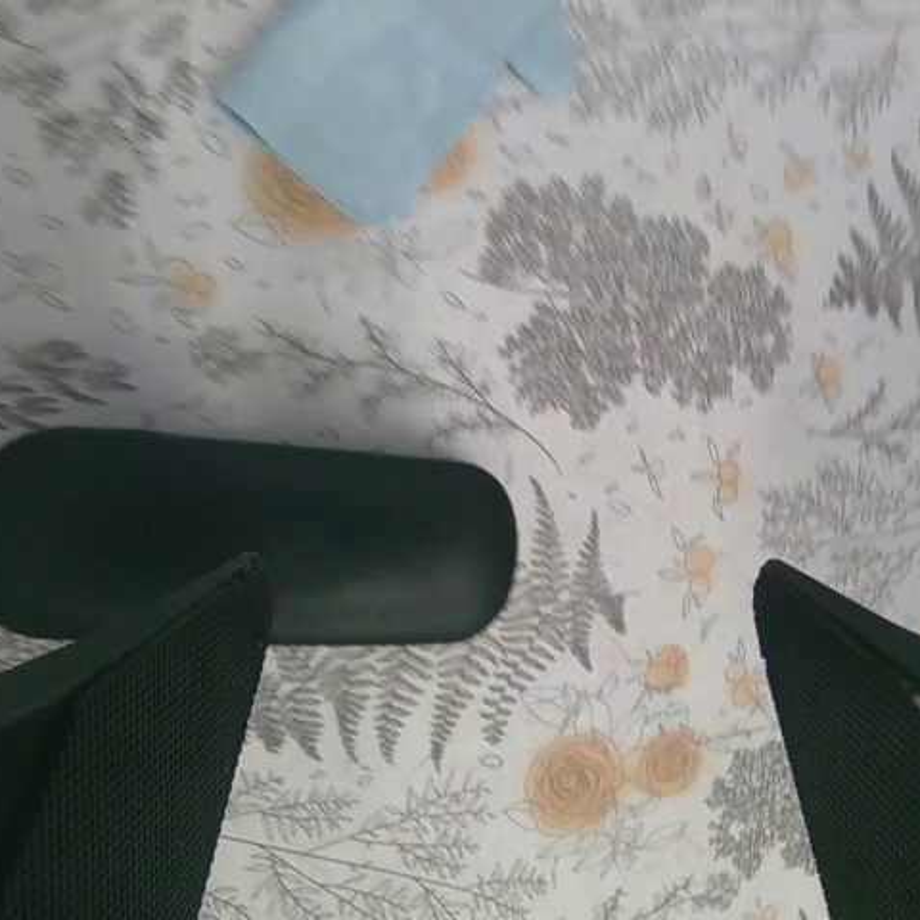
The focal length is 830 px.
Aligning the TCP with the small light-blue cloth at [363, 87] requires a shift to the left.
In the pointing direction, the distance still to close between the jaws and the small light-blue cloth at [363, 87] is 7.3 inches.
